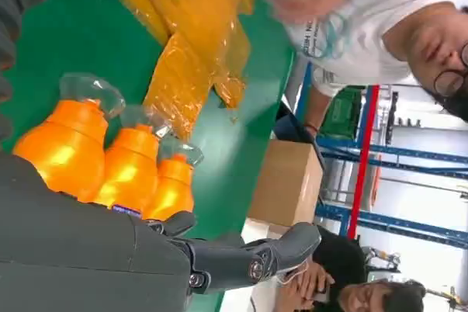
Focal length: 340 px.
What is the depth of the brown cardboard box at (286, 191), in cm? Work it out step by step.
Actual span ≈ 21.8 cm
Endpoints: (278, 224), (299, 143)
Span in the image = √((299 - 278)² + (224 - 143)²) = 84 px
Distance = focal length · actual span / span in the image = 340 · 21.8 / 84 = 88.2 cm
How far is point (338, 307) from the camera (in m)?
1.372
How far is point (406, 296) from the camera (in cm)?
115.1
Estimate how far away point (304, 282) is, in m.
1.158
